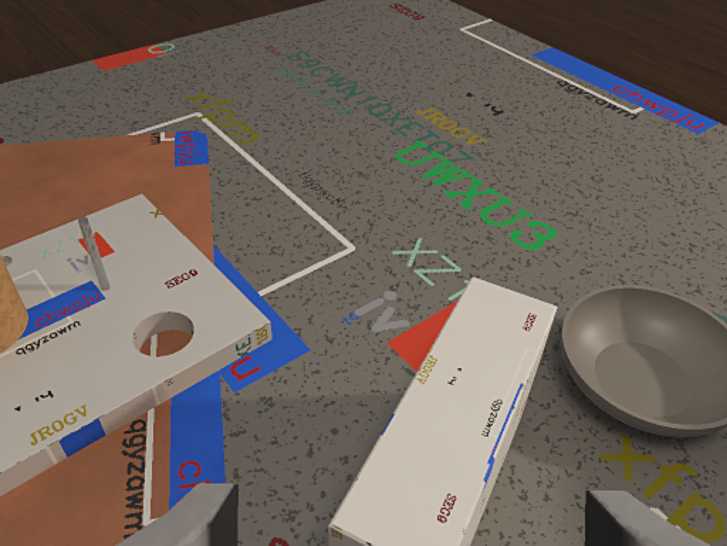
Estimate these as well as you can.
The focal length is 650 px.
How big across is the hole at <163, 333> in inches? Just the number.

1

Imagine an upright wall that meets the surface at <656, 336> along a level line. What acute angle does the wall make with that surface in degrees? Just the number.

61

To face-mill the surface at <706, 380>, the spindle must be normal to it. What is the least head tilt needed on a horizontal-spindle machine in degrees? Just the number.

60

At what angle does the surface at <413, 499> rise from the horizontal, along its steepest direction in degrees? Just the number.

0

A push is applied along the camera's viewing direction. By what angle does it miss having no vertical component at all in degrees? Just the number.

43

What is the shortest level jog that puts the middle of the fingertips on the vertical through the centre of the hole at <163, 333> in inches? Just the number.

7

